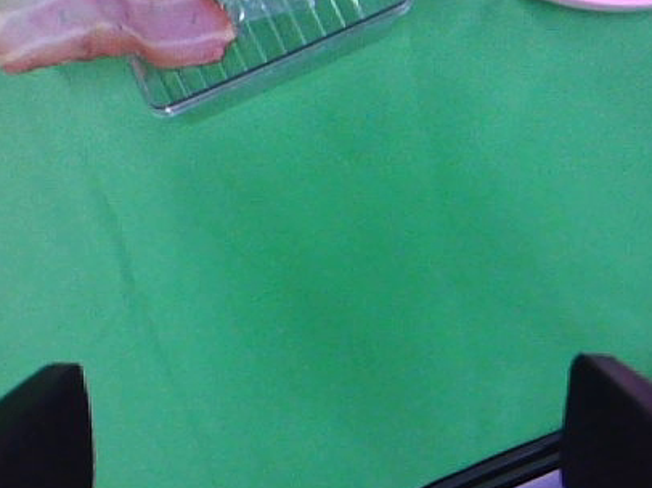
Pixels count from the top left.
<question>What distance separates the point at (562, 21) from the camera in centimetres? A rough figure will do. Just the number.</question>
<answer>40</answer>
<question>which one is more distant the point at (15, 215) or the point at (20, 42)</question>
<answer>point at (15, 215)</answer>
<question>Estimate the true distance between the point at (485, 432) and the point at (20, 42). Measure in centimetres. A rough figure will do. Just the number.</question>
<answer>28</answer>
<question>Estimate the camera's range to the point at (485, 432). Measure in centimetres. A rough figure will do. Just the number.</question>
<answer>39</answer>
